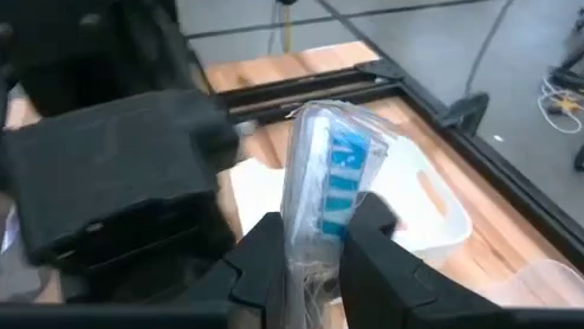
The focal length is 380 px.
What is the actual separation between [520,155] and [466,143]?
1507 millimetres

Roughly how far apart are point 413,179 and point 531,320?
1.257 ft

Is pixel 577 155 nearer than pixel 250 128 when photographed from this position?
No

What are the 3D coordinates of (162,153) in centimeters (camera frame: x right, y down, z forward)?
(-3.6, -0.3, 10.7)

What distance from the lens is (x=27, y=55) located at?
4.89 inches

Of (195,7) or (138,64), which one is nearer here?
(138,64)

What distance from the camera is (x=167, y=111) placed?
0.11 metres

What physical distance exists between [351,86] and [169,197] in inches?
20.31

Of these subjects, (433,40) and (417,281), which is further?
(433,40)

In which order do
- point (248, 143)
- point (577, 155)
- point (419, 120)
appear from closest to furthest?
point (248, 143) → point (419, 120) → point (577, 155)

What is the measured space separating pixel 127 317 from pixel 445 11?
328.8 centimetres

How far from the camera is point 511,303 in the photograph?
1.206 ft

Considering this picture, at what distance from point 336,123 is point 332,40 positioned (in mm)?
2489

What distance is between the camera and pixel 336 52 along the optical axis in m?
0.67

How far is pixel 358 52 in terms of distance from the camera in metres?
0.68

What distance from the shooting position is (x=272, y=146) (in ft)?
1.67

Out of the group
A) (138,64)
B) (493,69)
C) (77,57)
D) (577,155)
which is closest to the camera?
(77,57)

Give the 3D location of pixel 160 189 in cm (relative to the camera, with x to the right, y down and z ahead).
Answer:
(-3.6, 0.7, 10.6)

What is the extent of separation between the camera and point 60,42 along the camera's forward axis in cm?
12.9

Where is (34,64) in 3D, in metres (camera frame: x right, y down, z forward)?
(-0.088, -0.034, 0.127)

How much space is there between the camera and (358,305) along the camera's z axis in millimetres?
83

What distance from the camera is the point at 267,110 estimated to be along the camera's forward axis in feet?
1.77

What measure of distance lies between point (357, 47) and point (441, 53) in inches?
77.72
